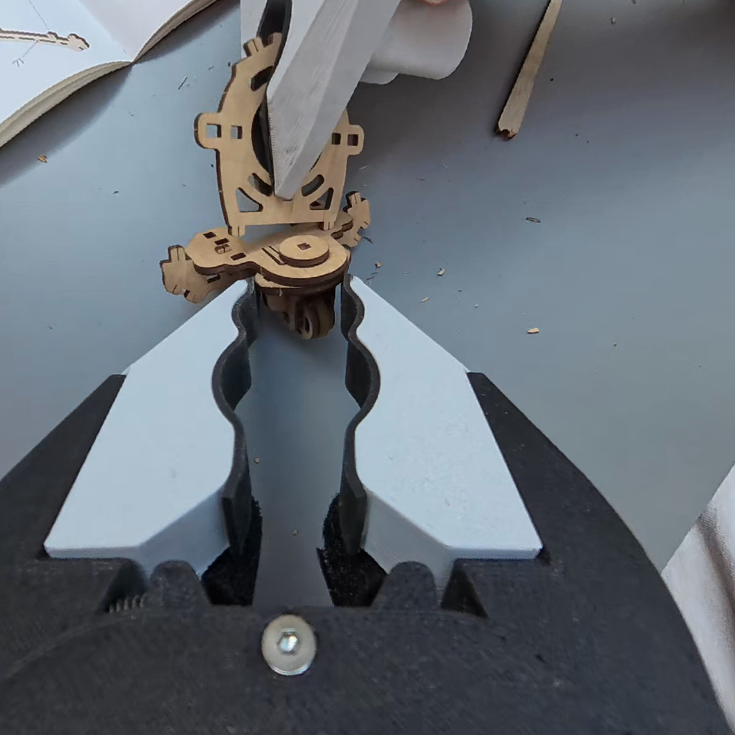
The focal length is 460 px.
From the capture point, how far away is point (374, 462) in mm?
78

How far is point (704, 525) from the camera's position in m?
0.205

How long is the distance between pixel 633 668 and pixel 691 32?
257 millimetres

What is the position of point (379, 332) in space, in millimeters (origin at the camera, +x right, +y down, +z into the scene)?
(2, -9, 108)

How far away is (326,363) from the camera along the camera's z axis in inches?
6.49

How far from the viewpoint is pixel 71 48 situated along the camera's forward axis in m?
0.140

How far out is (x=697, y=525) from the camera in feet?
0.673

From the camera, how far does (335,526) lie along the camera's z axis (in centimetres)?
16.1

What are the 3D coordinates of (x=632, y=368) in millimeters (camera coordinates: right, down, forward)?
(97, -2, 191)

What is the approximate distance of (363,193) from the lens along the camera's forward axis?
17.1cm

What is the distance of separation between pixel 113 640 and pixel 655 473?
191 mm

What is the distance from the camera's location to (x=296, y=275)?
0.411 ft

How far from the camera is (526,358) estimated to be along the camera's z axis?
18.2cm

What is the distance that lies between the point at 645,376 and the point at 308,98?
0.524ft

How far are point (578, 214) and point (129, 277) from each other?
17.3cm

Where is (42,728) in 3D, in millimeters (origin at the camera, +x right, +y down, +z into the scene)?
(-32, 34, 44)
